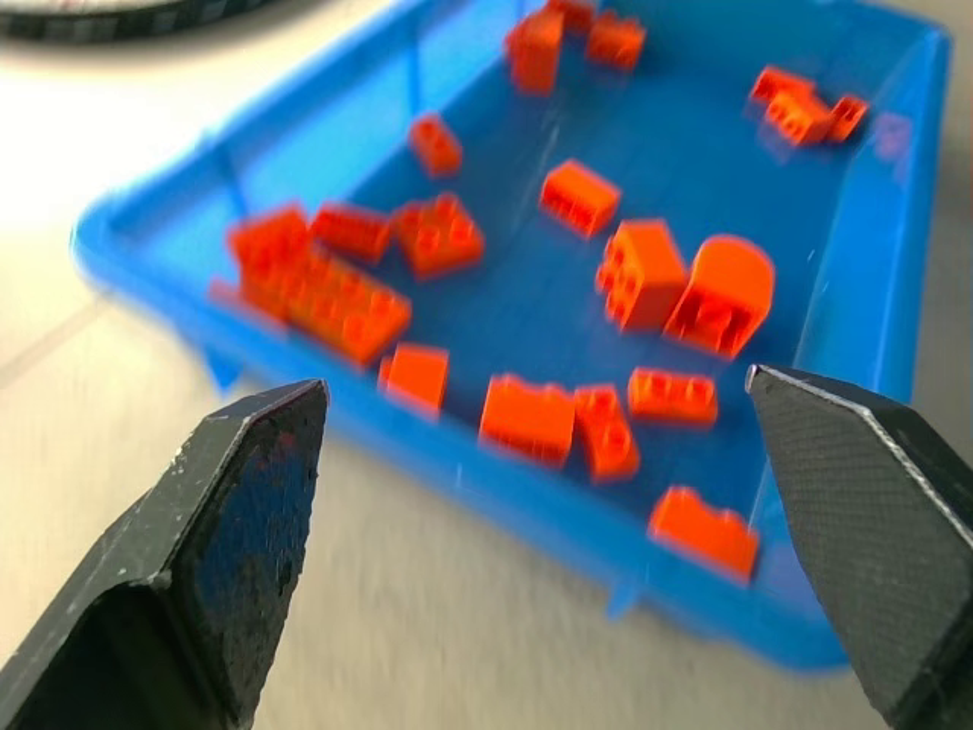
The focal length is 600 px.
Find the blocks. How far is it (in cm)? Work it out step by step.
Location: (652, 274)
Opposite edges: (643, 221), (643, 329)
Span in pixels = 329 - 221 = 108 px
Real span ≈ 4.1 cm
Depth = focal length · real span / span in pixels = 600 · 4.1 / 108 = 22.8 cm
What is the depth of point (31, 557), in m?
0.173
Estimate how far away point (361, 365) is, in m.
0.210
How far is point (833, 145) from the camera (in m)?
0.325
